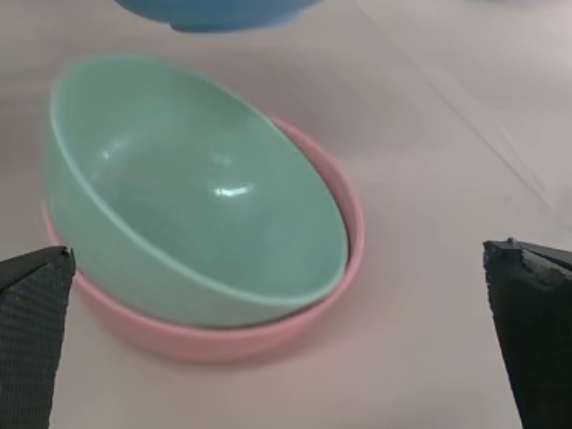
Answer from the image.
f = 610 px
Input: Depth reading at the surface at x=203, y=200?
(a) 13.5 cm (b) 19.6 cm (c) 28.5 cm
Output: (c)
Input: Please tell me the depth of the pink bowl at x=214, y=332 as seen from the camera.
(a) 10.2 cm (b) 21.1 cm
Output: (b)
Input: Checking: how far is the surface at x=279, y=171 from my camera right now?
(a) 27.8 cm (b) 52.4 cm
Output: (a)
